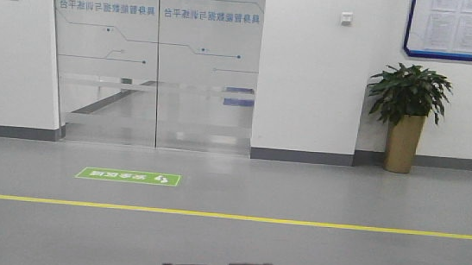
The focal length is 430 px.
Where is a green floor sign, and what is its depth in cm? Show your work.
Position in the image: (129, 177)
Edges: (79, 172), (179, 180)
Span in the image = sqrt((179 - 79)**2 + (180 - 172)**2) = 100 px
Physical span ~ 74.6 cm
Depth = focal length * physical span / span in the image = 430 * 74.6 / 100 = 320.8 cm
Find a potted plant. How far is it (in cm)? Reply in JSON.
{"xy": [407, 107], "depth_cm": 359.0}
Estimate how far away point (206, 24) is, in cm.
367.6
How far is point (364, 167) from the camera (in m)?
3.89
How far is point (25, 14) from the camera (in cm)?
366.8
